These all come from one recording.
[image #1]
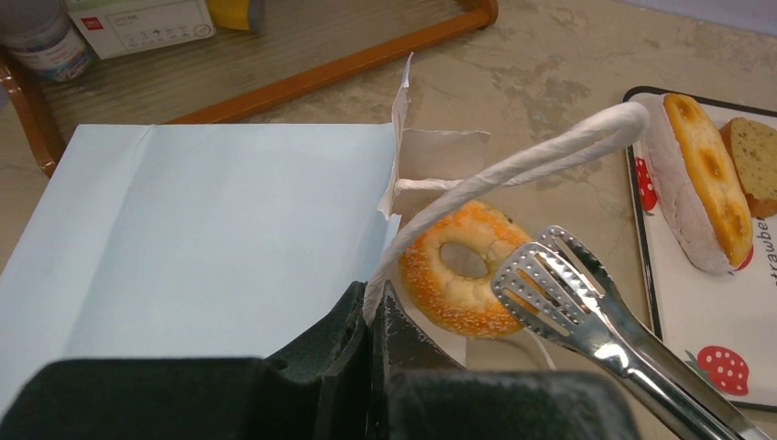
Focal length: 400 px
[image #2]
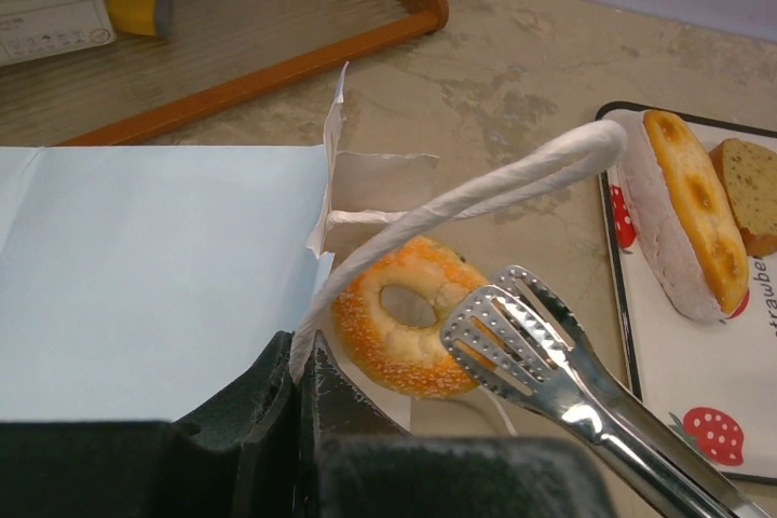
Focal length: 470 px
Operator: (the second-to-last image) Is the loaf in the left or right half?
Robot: right
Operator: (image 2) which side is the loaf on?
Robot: right
